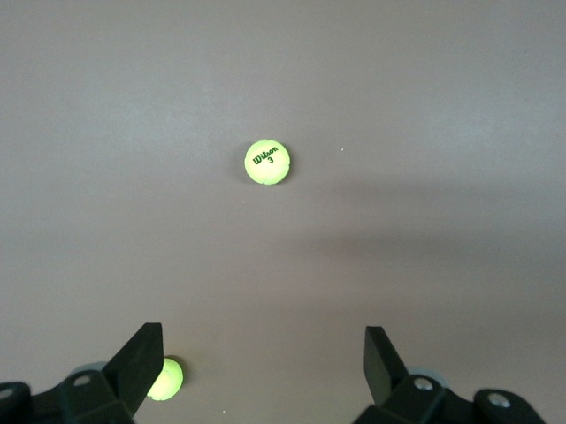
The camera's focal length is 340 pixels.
The tennis ball located at column 268, row 161 is at a depth of 0.503 metres.
In the eye-in-hand camera, the up/down gap between the gripper's aim and the tennis ball located at column 268, row 161 is 0.112 metres up.
